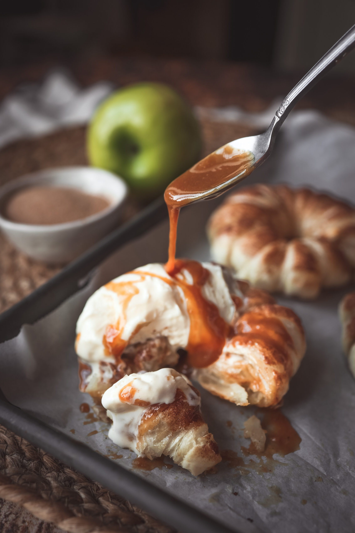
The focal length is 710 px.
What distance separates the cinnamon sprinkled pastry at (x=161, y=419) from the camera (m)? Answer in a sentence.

The camera sees the cinnamon sprinkled pastry at (x=161, y=419) at a depth of 0.312 m.

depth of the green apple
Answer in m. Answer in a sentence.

The camera is separated from the green apple by 0.491 m.

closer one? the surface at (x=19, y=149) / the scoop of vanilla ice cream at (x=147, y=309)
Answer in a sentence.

Of the surface at (x=19, y=149) and the scoop of vanilla ice cream at (x=147, y=309), the one in front from the camera's view is the scoop of vanilla ice cream at (x=147, y=309).

